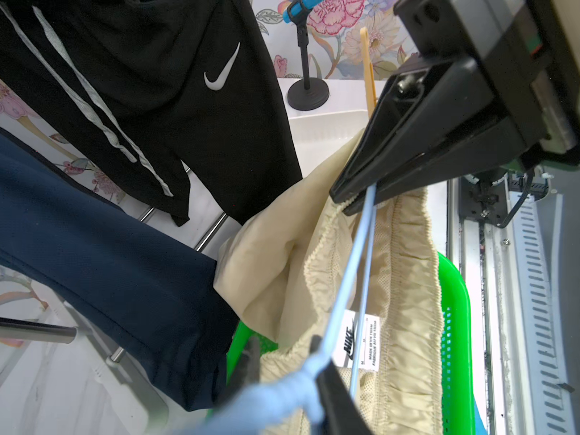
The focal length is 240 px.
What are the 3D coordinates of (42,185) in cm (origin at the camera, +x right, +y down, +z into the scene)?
(-16.0, -2.0, 15.4)

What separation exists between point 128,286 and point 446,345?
34.6 cm

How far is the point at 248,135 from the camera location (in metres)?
0.32

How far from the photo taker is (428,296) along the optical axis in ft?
0.56

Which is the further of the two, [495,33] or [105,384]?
[105,384]

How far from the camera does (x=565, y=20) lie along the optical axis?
0.08 meters

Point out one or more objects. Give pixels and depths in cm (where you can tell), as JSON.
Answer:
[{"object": "gathered waistband", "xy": [407, 241], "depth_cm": 17.9}, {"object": "clothespin", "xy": [367, 63]}]

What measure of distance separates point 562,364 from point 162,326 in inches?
19.85

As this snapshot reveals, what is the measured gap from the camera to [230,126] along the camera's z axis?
0.31 metres

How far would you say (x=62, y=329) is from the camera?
0.37 m

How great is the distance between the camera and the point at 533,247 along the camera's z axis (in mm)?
404

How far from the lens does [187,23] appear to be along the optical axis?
20.3cm

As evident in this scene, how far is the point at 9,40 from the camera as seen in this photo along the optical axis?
0.24m

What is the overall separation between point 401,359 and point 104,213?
0.25 metres

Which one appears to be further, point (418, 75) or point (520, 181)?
point (520, 181)

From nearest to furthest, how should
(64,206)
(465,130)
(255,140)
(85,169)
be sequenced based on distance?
(465,130) < (64,206) < (255,140) < (85,169)

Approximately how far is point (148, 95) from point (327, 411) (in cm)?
33.2

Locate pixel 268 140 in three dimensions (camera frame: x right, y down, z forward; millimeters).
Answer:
(-28, -93, 313)
